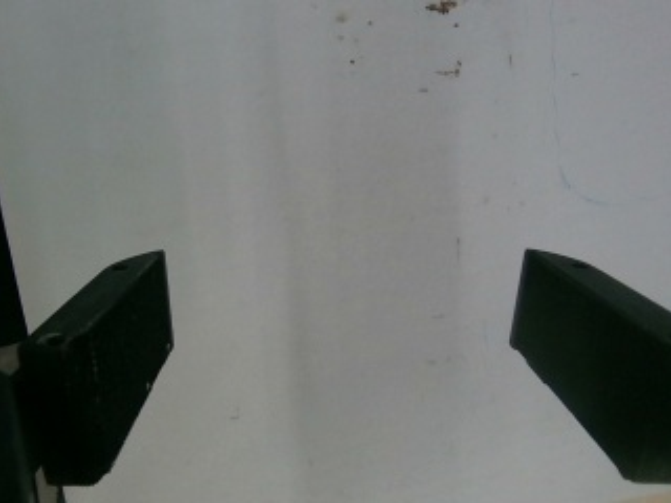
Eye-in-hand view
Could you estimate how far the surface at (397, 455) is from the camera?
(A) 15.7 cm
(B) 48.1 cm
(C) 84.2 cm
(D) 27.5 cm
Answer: (D)
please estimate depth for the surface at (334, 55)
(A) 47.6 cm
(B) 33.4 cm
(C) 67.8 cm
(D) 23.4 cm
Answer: (D)
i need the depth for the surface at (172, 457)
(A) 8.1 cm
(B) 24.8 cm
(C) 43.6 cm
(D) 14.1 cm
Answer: (B)
